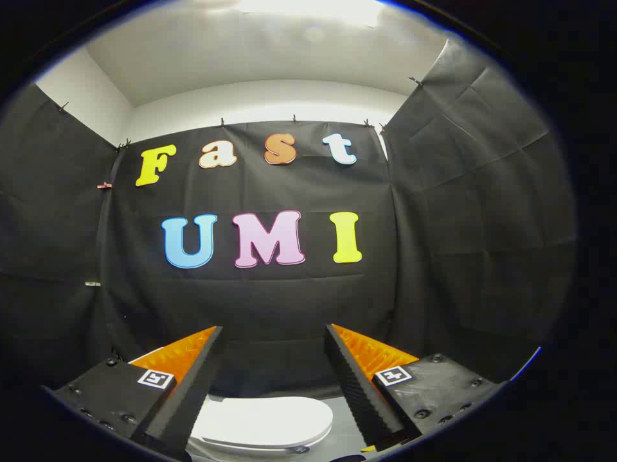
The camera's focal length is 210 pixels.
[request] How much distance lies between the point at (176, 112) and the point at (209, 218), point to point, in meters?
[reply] The distance is about 1.538m.
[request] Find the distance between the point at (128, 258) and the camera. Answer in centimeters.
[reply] 92.5cm from the camera.
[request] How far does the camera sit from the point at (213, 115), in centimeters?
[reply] Maybe 148.6cm.
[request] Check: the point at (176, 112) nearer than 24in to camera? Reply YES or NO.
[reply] NO
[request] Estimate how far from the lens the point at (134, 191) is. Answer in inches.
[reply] Roughly 42.2in.
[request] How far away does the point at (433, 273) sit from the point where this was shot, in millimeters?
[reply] Approximately 954mm.
